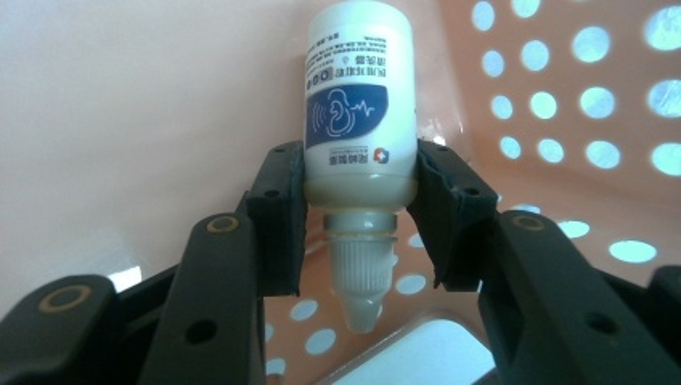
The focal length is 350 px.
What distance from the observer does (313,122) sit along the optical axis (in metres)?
0.094

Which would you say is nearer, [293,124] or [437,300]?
[437,300]

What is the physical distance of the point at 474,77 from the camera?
0.123 m

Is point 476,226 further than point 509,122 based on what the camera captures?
No

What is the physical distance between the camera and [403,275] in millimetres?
104

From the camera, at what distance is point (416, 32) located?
0.409ft

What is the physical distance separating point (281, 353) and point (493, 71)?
0.358 ft

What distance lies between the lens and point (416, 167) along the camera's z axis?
0.095 meters

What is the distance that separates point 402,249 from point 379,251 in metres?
0.021

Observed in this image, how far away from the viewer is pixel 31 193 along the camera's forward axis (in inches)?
3.79

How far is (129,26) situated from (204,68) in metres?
0.021

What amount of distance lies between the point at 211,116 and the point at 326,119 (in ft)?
0.133

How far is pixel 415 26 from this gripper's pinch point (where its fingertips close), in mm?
61

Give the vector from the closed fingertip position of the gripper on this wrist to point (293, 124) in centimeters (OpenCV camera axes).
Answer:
(-2.1, -1.8, 0.9)

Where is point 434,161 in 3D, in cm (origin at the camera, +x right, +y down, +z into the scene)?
(2.4, -0.8, 9.1)

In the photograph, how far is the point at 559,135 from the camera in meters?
0.105

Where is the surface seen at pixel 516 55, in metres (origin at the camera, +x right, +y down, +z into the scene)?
(0.053, -0.042, 0.105)

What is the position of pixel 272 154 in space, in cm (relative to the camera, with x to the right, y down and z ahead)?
(-2.1, -1.2, 10.6)

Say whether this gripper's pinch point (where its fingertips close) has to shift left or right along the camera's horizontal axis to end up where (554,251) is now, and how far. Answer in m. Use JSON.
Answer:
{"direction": "right", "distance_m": 0.035}

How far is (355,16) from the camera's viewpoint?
88 millimetres

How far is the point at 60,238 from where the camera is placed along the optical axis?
3.98 inches

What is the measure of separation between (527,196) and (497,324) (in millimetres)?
63

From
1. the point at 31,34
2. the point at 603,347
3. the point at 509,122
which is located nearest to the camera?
the point at 603,347

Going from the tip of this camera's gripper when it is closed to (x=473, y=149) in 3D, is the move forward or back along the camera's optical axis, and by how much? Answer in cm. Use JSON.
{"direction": "forward", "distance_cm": 3.3}

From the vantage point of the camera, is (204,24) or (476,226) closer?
(476,226)

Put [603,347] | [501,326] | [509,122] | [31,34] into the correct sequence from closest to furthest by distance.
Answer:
[603,347], [501,326], [31,34], [509,122]

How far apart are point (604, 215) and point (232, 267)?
3.98 inches
